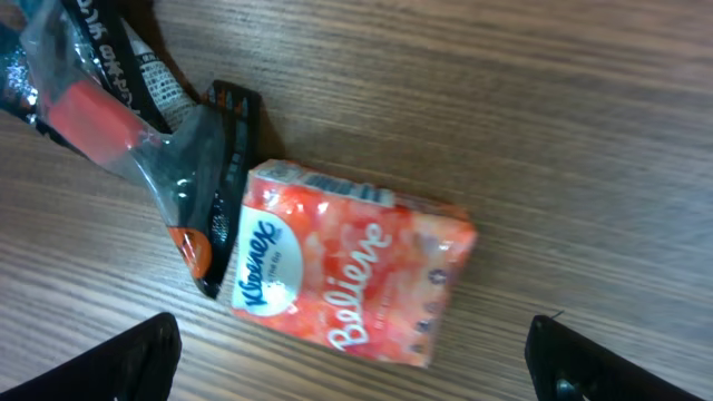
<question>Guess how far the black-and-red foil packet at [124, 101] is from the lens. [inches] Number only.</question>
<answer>4.8</answer>
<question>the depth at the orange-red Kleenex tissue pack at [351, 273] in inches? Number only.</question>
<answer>4.4</answer>
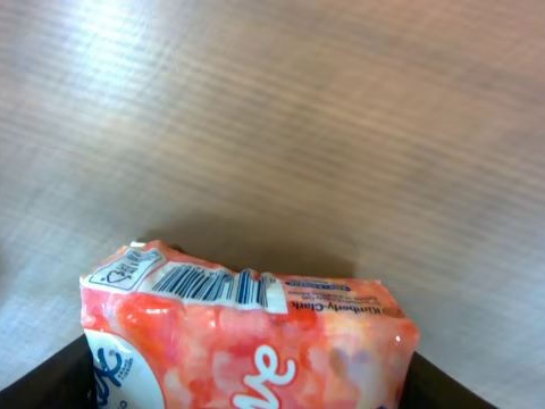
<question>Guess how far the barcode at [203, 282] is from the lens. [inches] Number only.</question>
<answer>3.1</answer>
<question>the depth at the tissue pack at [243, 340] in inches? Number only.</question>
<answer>2.6</answer>
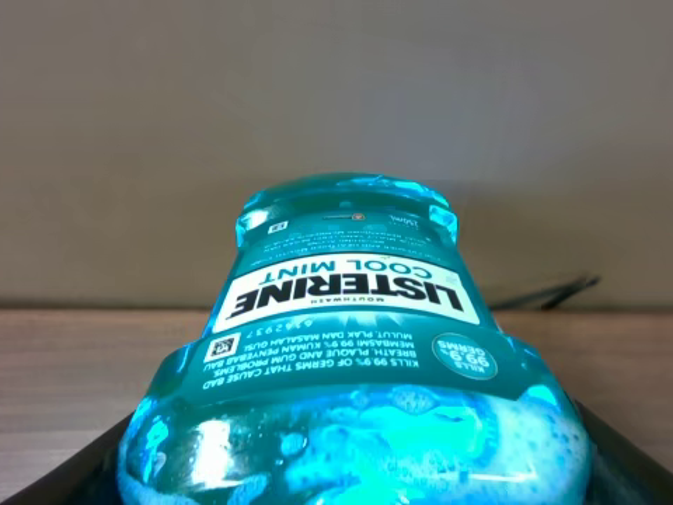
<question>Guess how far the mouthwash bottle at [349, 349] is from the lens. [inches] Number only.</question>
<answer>2.8</answer>
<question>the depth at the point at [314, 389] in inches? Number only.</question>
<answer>2.5</answer>
